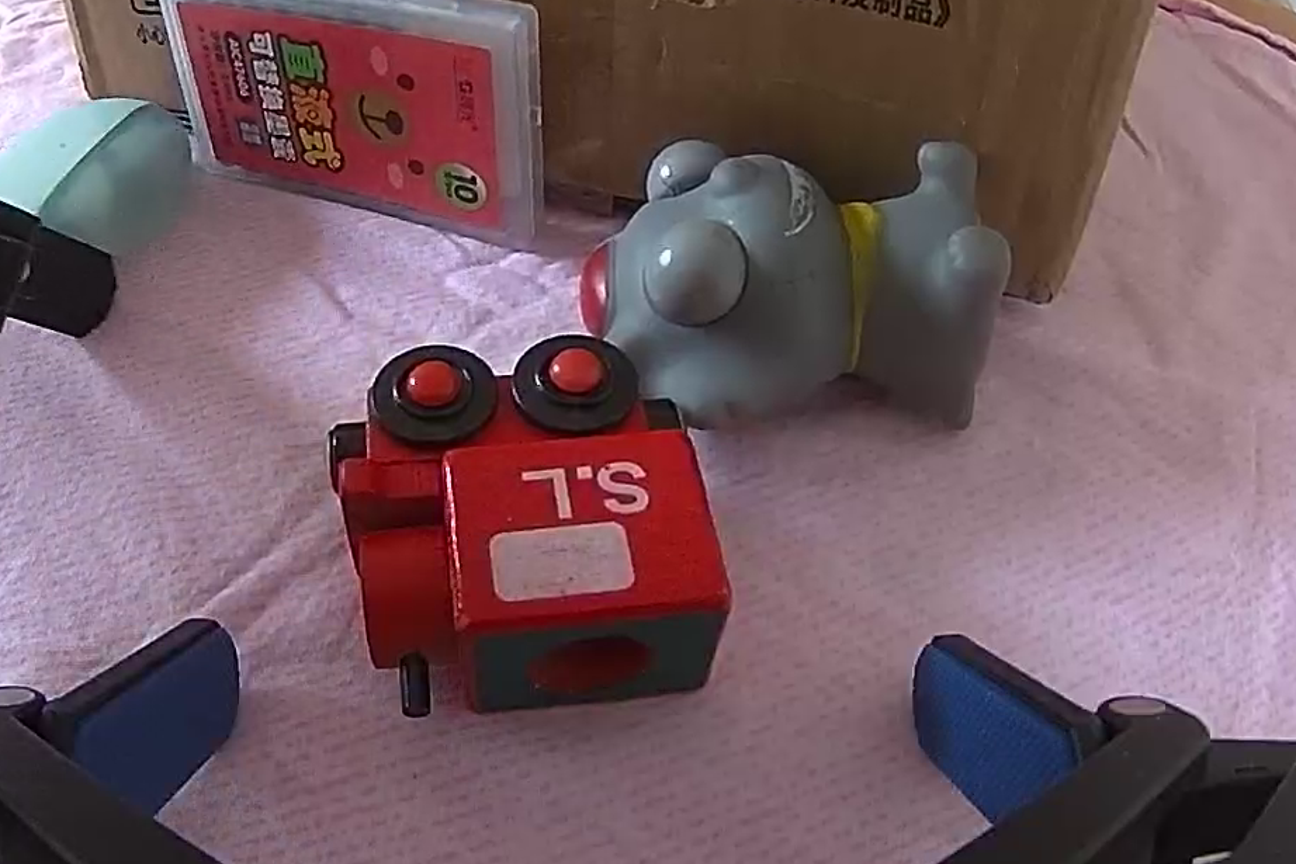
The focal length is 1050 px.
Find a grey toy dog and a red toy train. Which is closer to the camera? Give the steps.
Grey toy dog: pixel (799, 292), depth ≈ 16.7 cm
Red toy train: pixel (546, 545), depth ≈ 13.7 cm
Comparison: 13.7 < 16.7
Closer: red toy train
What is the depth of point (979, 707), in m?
0.116
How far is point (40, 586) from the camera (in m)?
0.161
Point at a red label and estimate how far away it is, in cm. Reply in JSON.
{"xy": [363, 110], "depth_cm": 20.9}
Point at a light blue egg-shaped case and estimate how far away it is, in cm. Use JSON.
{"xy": [110, 173], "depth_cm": 21.0}
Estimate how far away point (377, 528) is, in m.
0.146
